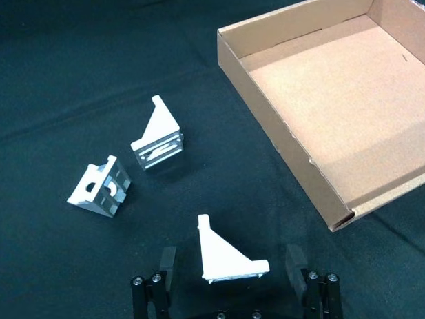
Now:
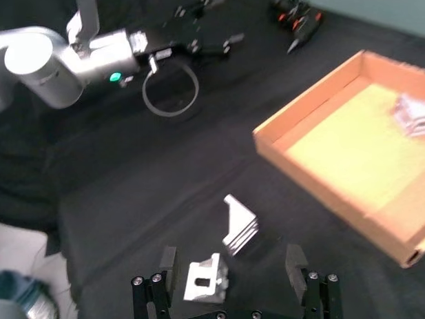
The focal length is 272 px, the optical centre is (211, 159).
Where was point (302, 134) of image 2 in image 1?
[276, 58]
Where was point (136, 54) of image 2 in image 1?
out of view
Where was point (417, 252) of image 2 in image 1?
[351, 215]
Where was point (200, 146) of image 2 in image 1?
[153, 38]
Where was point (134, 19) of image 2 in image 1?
out of view
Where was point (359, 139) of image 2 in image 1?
[338, 83]
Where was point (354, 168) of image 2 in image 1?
[320, 111]
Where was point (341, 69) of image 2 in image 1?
out of view
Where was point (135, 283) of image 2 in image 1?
on the gripper
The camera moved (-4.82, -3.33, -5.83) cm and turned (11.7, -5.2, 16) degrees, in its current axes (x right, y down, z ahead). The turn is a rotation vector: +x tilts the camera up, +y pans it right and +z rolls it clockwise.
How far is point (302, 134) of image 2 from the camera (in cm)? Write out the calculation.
In image 1: (276, 58)
Lens distortion: small
Corrected for the turn = (276, 58) rotated by (-11.7, 5.2, -16) degrees = (276, 99)
Shift in y = 99 - 134 = -35 px
Pixels from centre = 99 - 159 = -60 px
Depth = (focal length * move down - pixels from centre * move ahead) / shift = (272 * (-3.33) - (-60) * (-5.83)) / (-35) = (-905.76 - 349.8) / (-35) = -1255.56 / (-35) = 35.9 cm
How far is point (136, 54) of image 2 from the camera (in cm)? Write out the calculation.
In image 1: out of view, so can't triangulate
Depth by eye ~ 36.1 cm
